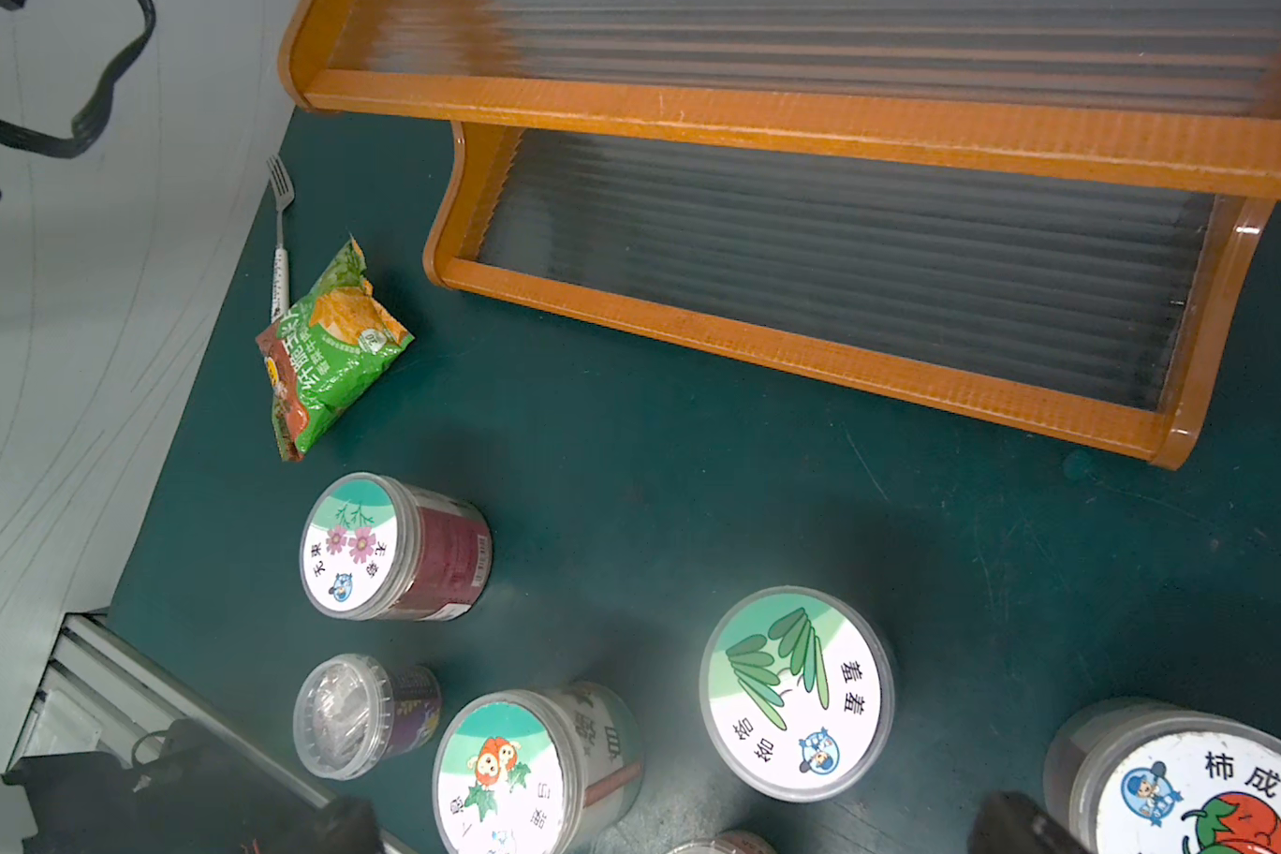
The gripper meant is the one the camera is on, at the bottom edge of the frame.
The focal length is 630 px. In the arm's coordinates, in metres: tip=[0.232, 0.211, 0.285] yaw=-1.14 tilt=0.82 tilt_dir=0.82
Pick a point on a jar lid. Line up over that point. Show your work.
Jar lid: pixel (797, 680)
Where the gripper would land: (838, 734)
Error right in the image: about -0.016 m
Error up in the image: about 0.021 m
Image right, in the arm's axes = (cos(yaw), sin(yaw)) = (cos(-1.14), sin(-1.14)) = (0.418, -0.909)
Image up, in the arm's axes = (-sin(yaw), cos(yaw)) = (0.909, 0.418)
Move = error right * image right + error up * image up = -0.016 * (0.418, -0.909) + 0.021 * (0.909, 0.418) = (0.012, 0.023) m
Goal = tip + move = (0.232, 0.211) + (0.012, 0.023) = (0.244, 0.234) m
Length of the move = sqrt(0.012^2 + 0.023^2) = 0.026 m
Lined up already (within 0.02 m)? 0.026 >= 0.02, so no
